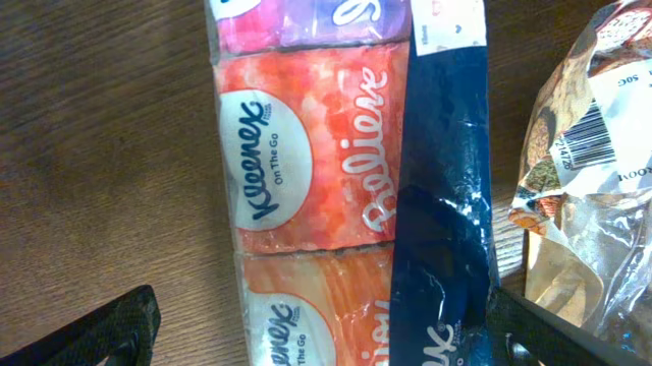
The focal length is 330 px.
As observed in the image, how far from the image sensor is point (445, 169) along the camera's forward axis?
0.084 meters

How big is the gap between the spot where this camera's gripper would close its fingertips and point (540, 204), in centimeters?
9.6

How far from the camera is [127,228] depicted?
0.498 ft

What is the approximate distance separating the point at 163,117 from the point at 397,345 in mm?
128

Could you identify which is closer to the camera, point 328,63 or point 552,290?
point 328,63

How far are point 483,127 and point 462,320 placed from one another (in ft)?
0.168

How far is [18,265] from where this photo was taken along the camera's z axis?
0.157 meters

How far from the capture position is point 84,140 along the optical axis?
0.148 m

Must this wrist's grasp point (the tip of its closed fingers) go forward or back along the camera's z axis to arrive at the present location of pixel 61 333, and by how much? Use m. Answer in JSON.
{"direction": "back", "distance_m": 0.029}

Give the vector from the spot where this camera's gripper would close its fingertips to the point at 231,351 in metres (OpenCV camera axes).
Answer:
(-0.043, 0.046, 0.061)

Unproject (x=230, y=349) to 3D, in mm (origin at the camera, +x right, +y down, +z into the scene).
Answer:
(-44, 80, 156)

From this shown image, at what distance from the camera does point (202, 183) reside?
14.7cm

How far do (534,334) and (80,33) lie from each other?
0.195 metres

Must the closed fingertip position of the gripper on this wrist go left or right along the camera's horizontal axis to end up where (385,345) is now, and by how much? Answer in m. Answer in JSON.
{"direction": "right", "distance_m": 0.017}

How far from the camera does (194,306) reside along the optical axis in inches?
6.08

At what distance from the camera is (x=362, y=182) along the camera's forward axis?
0.282 ft

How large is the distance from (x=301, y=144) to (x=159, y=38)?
99mm

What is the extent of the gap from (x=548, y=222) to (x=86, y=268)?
0.204 metres

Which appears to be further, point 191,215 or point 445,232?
point 191,215

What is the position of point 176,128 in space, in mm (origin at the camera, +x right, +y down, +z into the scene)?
(-64, -23, 145)

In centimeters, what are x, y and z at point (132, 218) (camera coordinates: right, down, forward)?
(-8.7, 1.7, 15.1)

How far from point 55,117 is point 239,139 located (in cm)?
11.7

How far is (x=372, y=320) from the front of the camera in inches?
3.51

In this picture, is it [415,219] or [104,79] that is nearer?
[415,219]

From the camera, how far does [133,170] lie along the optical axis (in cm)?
14.8
